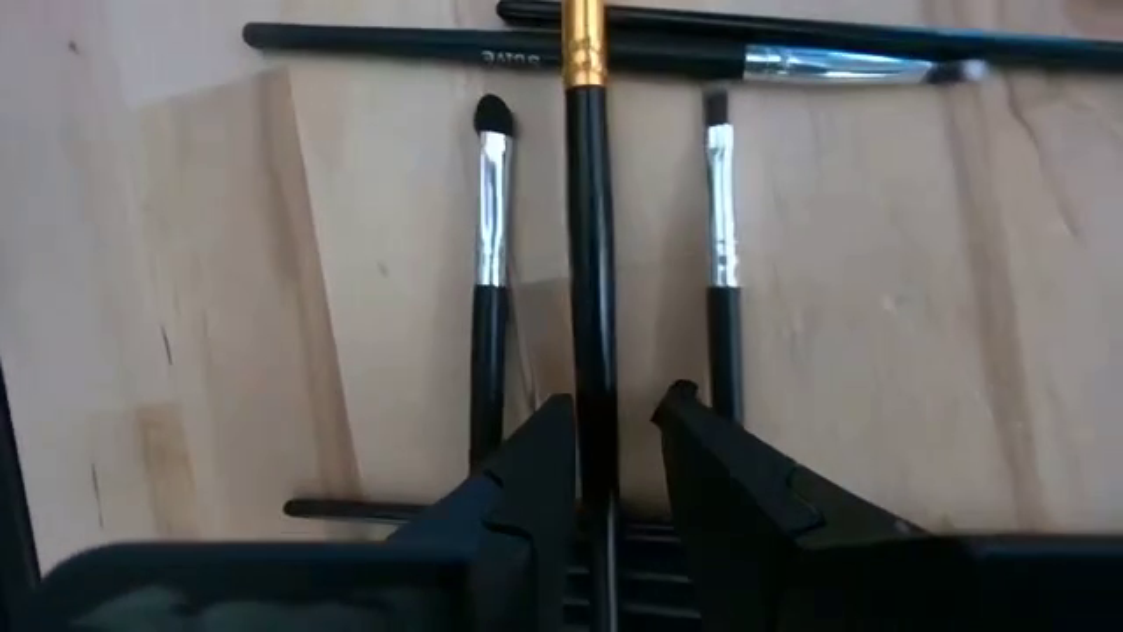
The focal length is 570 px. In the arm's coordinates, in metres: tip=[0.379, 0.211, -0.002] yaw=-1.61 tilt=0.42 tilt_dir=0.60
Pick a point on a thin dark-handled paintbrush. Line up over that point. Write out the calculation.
Thin dark-handled paintbrush: at (723, 297)
Spot straight below the gripper: (627, 411)
Offset right in the picture ≈ 0.017 m
Offset up in the picture ≈ 0.023 m
Picture right, in the arm's axes = (cos(yaw), sin(yaw)) = (cos(-1.61), sin(-1.61)) = (-0.039, -0.999)
Picture up, in the arm's axes = (-sin(yaw), cos(yaw)) = (0.999, -0.039)
Move = offset right × picture right + offset up × picture up = 0.017 × (-0.039, -0.999) + 0.023 × (0.999, -0.039) = (0.022, -0.018) m
New position = tip + move = (0.379, 0.211) + (0.022, -0.018) = (0.401, 0.193) m
Distance to move = √(0.022² + (-0.018)²) = 0.028 m
Lined up before moving (within 0.02 m)? 0.028 ≥ 0.02, so no
